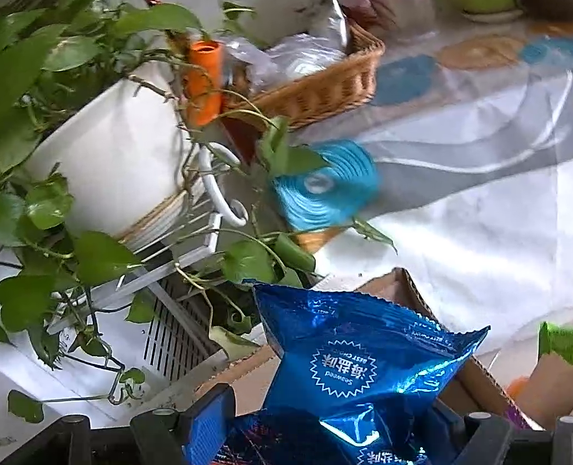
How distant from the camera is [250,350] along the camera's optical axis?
0.41m

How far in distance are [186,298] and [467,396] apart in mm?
543

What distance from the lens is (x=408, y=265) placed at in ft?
1.57

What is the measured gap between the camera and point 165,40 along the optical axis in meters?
0.41

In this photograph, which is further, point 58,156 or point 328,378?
point 58,156

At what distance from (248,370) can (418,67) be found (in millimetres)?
409

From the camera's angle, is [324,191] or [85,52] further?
[324,191]

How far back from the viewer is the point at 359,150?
39.6 centimetres

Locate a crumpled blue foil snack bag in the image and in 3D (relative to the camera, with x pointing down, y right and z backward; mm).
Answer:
(361,379), at (43, 22, -114)

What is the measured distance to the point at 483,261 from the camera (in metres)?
0.48

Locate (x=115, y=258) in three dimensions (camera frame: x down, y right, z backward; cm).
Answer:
(1.7, -13.6, -30.9)

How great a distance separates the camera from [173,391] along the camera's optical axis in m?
0.46

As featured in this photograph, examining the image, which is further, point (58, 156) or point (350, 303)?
point (58, 156)

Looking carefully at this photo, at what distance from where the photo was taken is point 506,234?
0.45 m

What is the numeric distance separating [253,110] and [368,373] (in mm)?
365

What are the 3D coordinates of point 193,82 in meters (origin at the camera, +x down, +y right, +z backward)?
(-0.161, -0.100, -0.412)

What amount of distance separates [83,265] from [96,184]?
73 mm

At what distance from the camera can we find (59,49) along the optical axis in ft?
0.85
